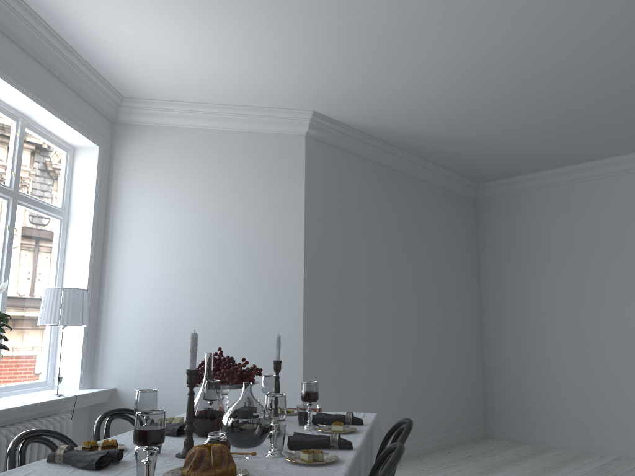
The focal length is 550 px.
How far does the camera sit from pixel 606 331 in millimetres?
6310

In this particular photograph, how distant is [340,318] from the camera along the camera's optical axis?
209 inches

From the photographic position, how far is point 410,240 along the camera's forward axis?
6.35m

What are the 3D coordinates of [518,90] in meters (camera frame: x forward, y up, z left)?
(4.70, 1.26, -1.72)

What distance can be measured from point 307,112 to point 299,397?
2.59 m

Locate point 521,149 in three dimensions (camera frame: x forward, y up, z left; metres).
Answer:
(6.16, 0.99, -2.29)

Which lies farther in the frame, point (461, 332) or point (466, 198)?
point (466, 198)

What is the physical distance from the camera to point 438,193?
6.94 metres

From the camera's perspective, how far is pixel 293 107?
507cm

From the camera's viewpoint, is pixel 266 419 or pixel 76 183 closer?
pixel 266 419

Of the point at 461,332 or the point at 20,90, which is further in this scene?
the point at 461,332

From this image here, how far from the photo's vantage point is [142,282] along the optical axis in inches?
188

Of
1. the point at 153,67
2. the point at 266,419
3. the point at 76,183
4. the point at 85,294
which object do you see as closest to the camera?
the point at 266,419

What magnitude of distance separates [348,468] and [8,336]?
319cm

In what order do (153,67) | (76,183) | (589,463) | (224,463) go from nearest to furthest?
(224,463) < (153,67) < (76,183) < (589,463)

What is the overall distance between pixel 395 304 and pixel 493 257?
2.11 meters

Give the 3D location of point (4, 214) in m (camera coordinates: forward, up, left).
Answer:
(3.90, 0.17, 2.22)

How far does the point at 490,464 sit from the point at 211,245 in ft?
11.8

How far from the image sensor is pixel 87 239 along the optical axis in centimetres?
461

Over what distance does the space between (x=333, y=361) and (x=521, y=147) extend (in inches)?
124

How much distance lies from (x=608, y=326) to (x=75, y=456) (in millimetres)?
6130

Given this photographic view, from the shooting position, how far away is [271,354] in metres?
4.83

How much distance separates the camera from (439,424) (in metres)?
6.35
